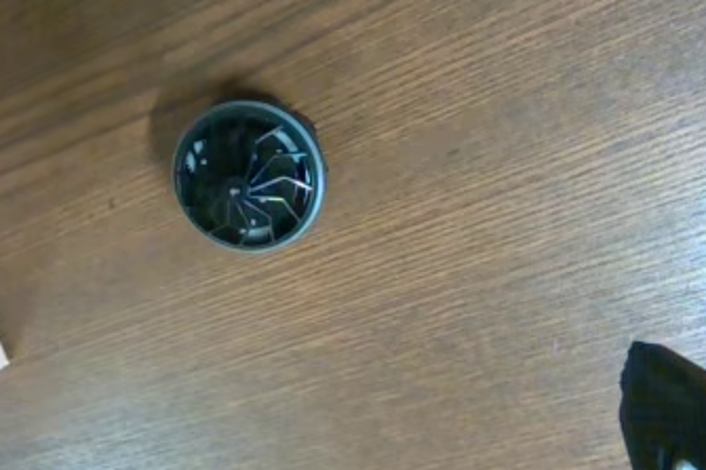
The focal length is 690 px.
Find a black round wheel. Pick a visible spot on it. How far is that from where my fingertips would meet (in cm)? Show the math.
Where the fingertips would meet: pixel (253, 387), depth ~ 9.5 cm
Black round wheel: pixel (249, 169), depth ~ 22.9 cm
Ahead = object depth - fingertip depth = 22.9 - 9.5 = 13.4 cm
Right of the fingertips ~ -0.2 cm
Down from the fingertips ~ -2.4 cm
Distance = sqrt(ahead**2 + right**2 + down**2) = sqrt(13.4**2 + (-0.2)**2 + (-2.4)**2) = 13.6 cm
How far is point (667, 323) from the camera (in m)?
0.231
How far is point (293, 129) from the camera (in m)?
0.225
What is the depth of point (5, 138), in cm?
27.6
